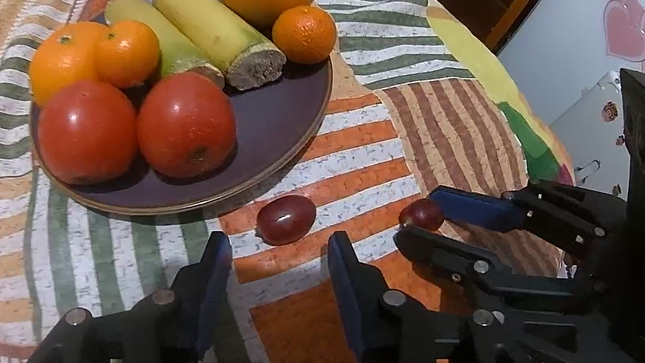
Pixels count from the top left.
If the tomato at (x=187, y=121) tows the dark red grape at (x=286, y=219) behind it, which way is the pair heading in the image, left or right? left
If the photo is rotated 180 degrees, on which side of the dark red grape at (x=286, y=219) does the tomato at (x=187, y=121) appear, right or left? right
